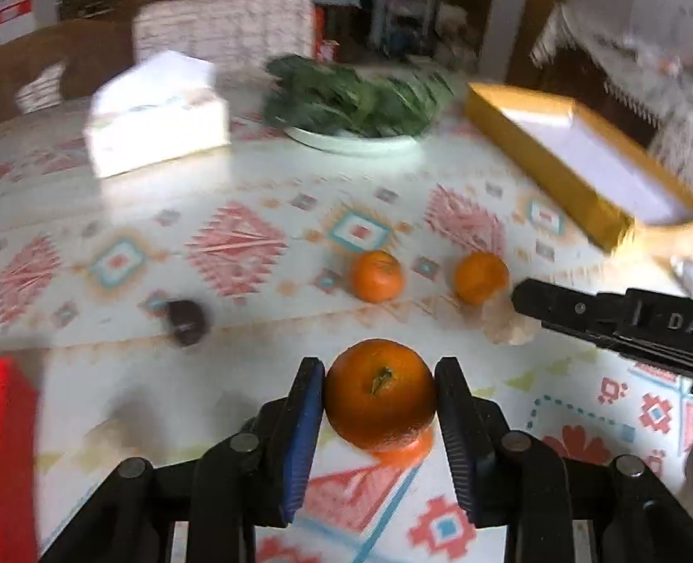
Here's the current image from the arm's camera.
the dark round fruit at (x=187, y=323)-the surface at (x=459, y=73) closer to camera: The dark round fruit at (x=187, y=323)
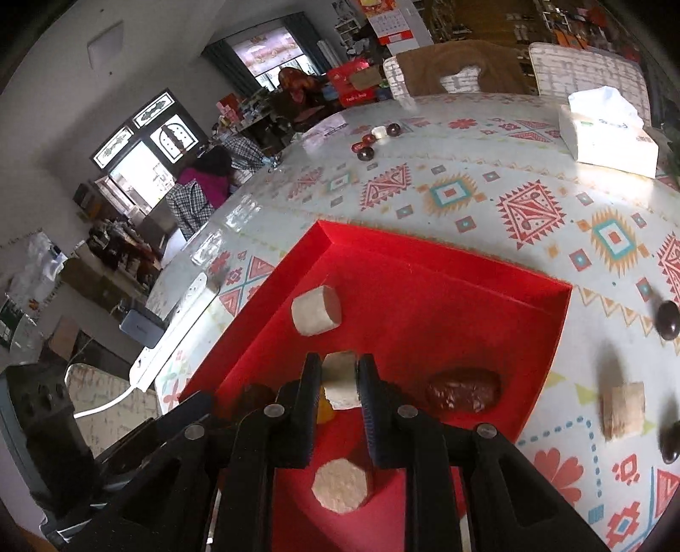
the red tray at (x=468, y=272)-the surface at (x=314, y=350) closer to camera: The red tray at (x=468, y=272)
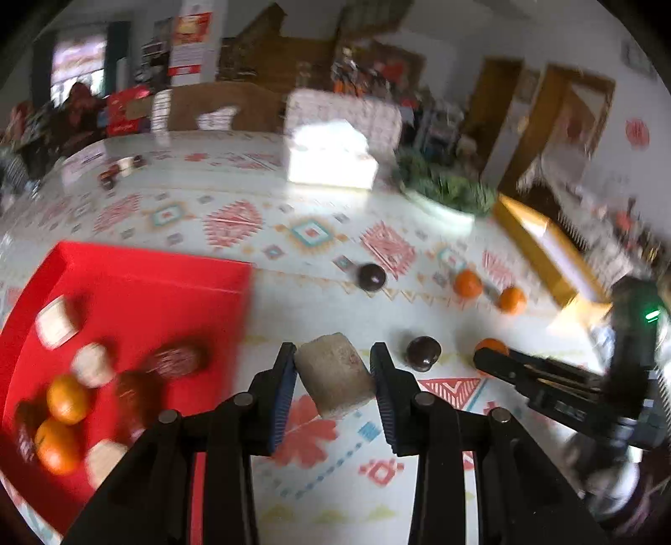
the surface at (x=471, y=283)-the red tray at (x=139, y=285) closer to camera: The red tray at (x=139, y=285)
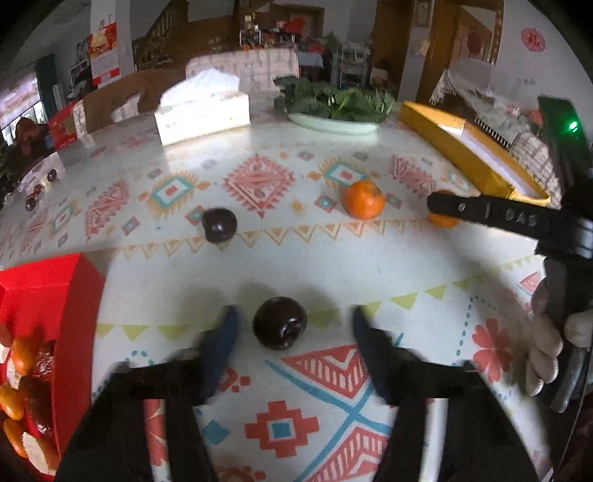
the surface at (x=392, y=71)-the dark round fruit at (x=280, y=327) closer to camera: The dark round fruit at (x=280, y=327)
